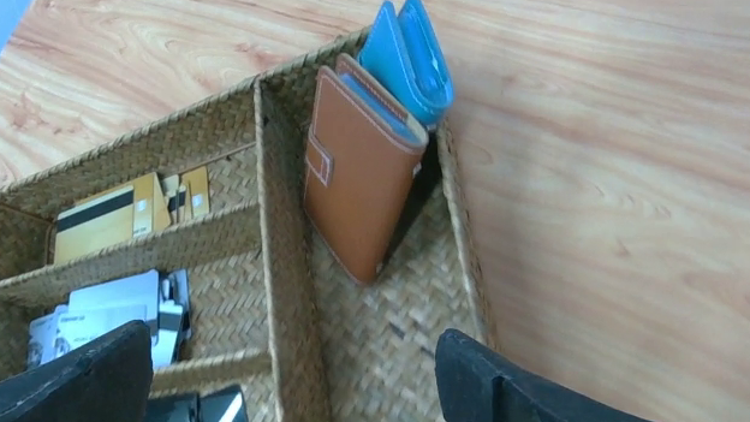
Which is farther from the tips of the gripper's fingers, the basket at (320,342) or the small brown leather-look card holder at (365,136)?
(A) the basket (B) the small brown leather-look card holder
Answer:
(A)
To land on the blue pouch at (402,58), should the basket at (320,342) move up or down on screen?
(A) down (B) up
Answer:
(B)
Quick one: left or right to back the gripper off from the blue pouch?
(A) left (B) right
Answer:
(A)
